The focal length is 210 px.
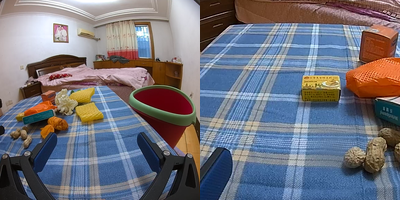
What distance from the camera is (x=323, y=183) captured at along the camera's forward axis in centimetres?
14.9

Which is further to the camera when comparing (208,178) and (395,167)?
(395,167)

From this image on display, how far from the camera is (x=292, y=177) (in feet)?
0.51

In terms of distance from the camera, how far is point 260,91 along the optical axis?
0.810 ft

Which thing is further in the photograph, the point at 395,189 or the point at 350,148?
the point at 350,148

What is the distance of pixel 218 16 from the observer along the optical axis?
165.7cm

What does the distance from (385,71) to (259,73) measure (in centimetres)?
16.1

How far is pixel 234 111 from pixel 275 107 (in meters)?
0.04

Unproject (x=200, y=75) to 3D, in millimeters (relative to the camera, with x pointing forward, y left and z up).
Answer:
(280, 143, 34)

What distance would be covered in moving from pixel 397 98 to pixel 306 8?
3.738 ft

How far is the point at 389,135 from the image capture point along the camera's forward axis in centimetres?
17.1

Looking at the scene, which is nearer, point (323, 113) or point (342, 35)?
point (323, 113)

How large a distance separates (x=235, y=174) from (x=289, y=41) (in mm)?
278

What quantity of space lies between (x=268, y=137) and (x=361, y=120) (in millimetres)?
91

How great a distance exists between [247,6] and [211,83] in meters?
1.54

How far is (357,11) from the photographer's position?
3.331 ft

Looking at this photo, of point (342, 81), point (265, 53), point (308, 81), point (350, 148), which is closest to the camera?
point (350, 148)

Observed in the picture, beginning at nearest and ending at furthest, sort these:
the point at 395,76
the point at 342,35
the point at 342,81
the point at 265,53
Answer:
the point at 395,76 < the point at 342,81 < the point at 265,53 < the point at 342,35

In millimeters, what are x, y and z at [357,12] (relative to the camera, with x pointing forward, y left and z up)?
(1015, -293, 455)

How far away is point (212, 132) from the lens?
7.58 inches

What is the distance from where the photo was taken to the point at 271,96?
240 mm

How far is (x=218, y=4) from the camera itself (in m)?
1.60

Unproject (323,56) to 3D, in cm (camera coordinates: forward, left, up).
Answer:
(32.1, -3.5, 6.7)
